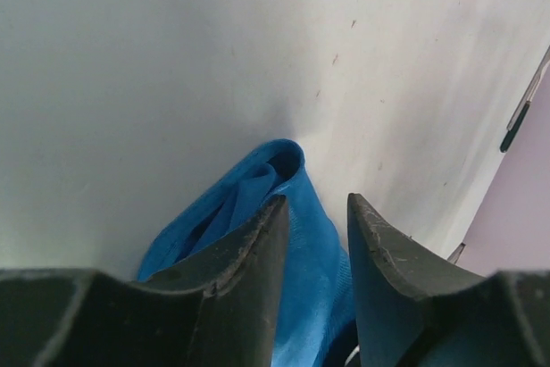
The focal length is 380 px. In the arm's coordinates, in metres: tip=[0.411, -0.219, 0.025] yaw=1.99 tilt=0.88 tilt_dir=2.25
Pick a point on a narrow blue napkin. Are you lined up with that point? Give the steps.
Narrow blue napkin: pixel (315, 318)
Going straight down, the gripper lands at: (297, 192)
Gap right in the picture ≈ -0.014 m (measured in the arm's xy plane; from this camera angle, the point appears right of the landing spot)
Gap up in the picture ≈ -0.053 m
Picture right, in the arm's axes = (cos(yaw), sin(yaw)) = (cos(1.99), sin(1.99)) = (-0.407, 0.913)
Picture up, in the arm's axes = (-sin(yaw), cos(yaw)) = (-0.913, -0.407)
Move = gap right × picture right + gap up × picture up = -0.014 × (-0.407, 0.913) + (-0.053) × (-0.913, -0.407) = (0.054, 0.009) m
Target = tip + move = (0.411, -0.219) + (0.054, 0.009) = (0.465, -0.210) m
Distance to move = √(0.054² + 0.009²) = 0.055 m
Lined up (within 0.02 m)? 0.055 ≥ 0.02, so no
